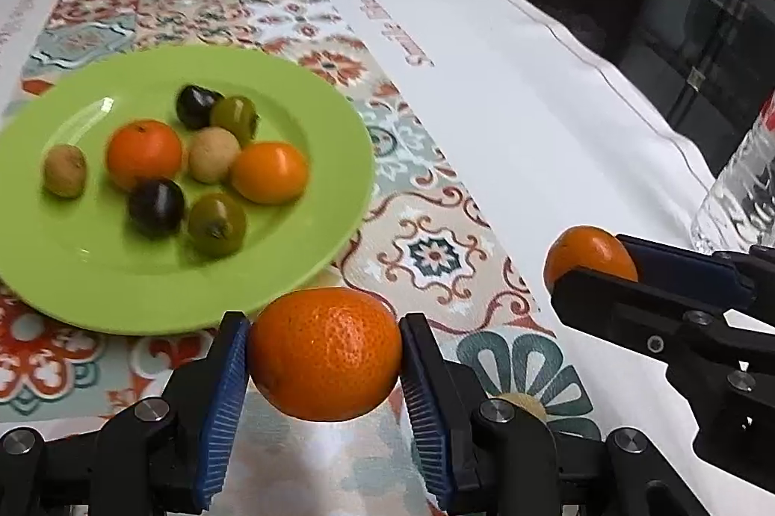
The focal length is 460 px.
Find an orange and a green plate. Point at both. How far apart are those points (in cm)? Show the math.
Orange: pixel (326, 349), depth: about 10.4 cm
Green plate: pixel (73, 258), depth: about 19.0 cm
Difference in the image plane: about 11.7 cm
Depth difference = 19.0 - 10.4 = 8.6 cm
Straight-line distance = sqrt(difference in the image plane^2 + depth difference^2) = sqrt(11.7^2 + 8.6^2) = 14.5 cm
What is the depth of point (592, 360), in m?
0.191
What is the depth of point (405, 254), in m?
0.226
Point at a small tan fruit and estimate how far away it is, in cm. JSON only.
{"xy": [65, 167], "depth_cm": 20.8}
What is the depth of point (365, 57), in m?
0.360
